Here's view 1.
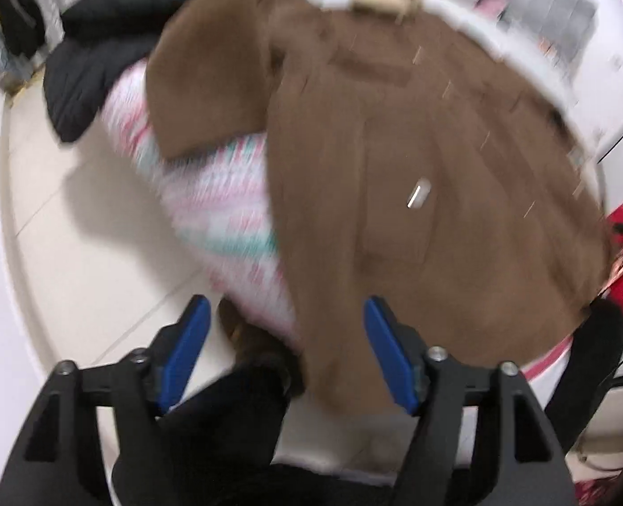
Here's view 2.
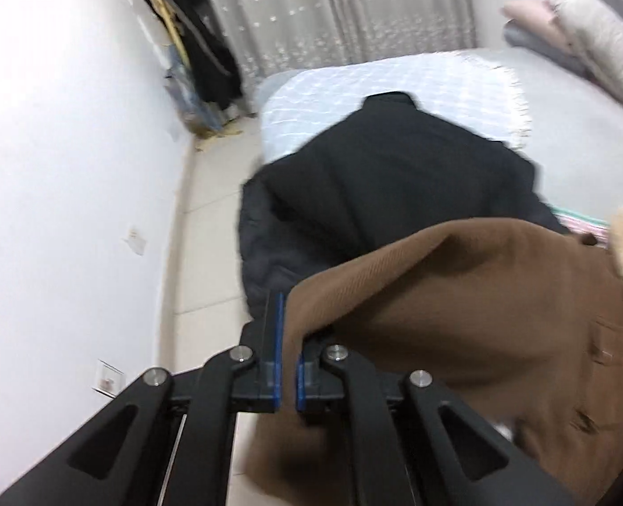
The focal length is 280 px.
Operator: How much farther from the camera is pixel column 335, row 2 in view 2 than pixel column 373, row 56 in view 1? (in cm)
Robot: 99.0 cm
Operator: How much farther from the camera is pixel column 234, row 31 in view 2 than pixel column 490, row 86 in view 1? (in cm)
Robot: 99.1 cm
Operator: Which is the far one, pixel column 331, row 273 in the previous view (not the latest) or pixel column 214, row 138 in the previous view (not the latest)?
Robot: pixel column 214, row 138 in the previous view (not the latest)
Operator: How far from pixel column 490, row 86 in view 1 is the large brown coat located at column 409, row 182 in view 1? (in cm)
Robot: approx. 31.5 cm
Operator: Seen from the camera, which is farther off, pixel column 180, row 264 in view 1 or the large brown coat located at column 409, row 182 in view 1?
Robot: pixel column 180, row 264 in view 1
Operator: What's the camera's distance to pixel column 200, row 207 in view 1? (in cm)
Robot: approx. 18.4 cm
